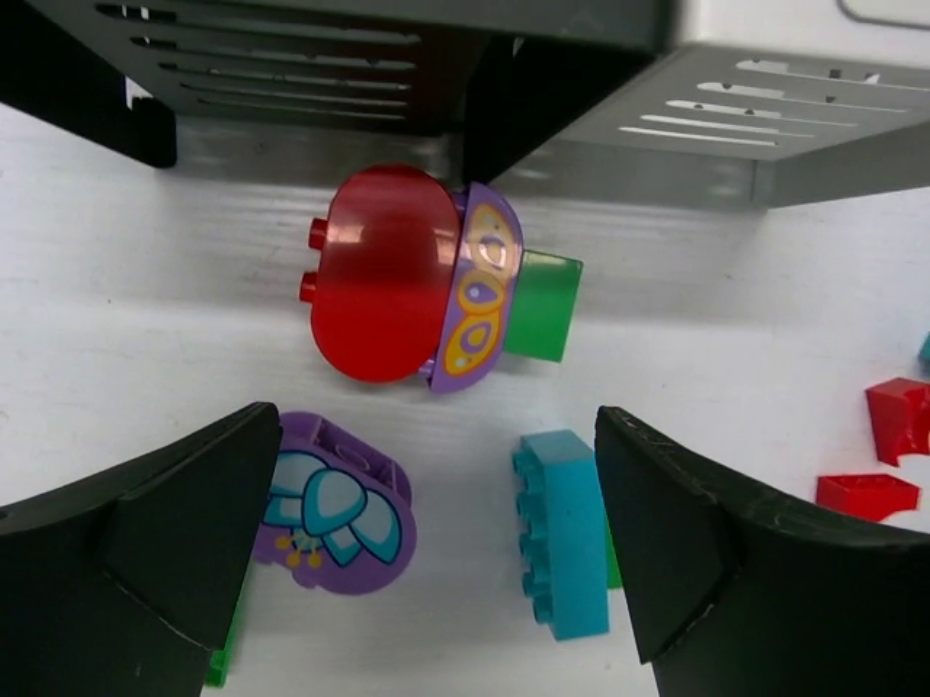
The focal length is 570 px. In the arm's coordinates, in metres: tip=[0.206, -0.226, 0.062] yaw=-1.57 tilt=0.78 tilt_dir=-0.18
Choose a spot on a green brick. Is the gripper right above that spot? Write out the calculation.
Green brick: at (547, 282)
Where the gripper would land: (413, 382)
Gap right in the picture ≈ 0.038 m
Gap up in the picture ≈ 0.035 m
Picture right, in the arm's axes = (cos(yaw), sin(yaw)) = (cos(-1.57), sin(-1.57)) = (0.001, -1.000)
Picture up, in the arm's axes = (-sin(yaw), cos(yaw)) = (1.000, 0.001)
Move = gap right · picture right + gap up · picture up = 0.038 · (0.001, -1.000) + 0.035 · (1.000, 0.001) = (0.035, -0.038) m
Target = tip + move = (0.206, -0.226) + (0.035, -0.038) = (0.241, -0.264) m
Distance to move = √(0.035² + (-0.038)²) = 0.052 m
Lined up (within 0.02 m)? 0.052 ≥ 0.02, so no
